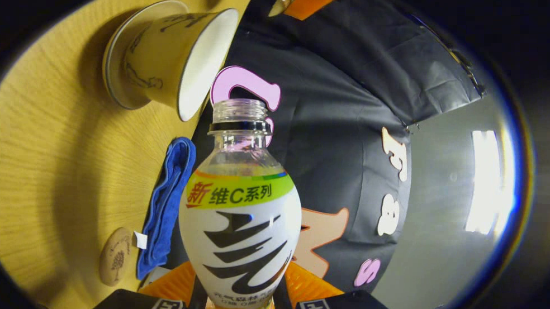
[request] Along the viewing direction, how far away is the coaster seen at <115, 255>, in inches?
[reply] Depth: 4.1 in.
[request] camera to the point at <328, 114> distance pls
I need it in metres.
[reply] The camera is 0.875 m from the point at <328, 114>.
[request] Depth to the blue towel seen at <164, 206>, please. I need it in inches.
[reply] Approximately 10.4 in.
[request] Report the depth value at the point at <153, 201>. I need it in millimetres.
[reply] The depth is 250 mm.
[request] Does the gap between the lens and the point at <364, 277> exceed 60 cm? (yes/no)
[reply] Yes.
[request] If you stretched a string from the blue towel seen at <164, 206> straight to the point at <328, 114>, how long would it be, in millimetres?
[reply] They're about 842 mm apart.
